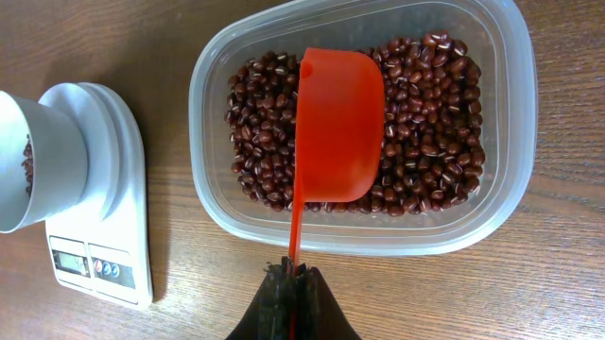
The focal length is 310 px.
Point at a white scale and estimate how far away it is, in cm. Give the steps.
Pixel: (97, 231)
Edges: (88, 83), (101, 297)
Apparent span = sqrt((101 - 88)^2 + (297 - 83)^2) = 214 px
Actual span: about 21.9 cm
Distance from the camera = focal length * actual span / apparent span = 310 * 21.9 / 214 = 31.7 cm
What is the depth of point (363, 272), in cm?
21.2
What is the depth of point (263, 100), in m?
0.18
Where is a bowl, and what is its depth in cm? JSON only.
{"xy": [337, 25], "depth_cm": 15.0}
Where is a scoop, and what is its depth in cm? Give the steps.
Pixel: (341, 88)
Edges: (295, 156), (378, 160)
Apparent span = sqrt((378 - 295)^2 + (160 - 156)^2) = 83 px
Actual span: about 2.8 cm
Distance from the camera = focal length * actual span / apparent span = 310 * 2.8 / 83 = 10.5 cm
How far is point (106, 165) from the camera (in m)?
0.27
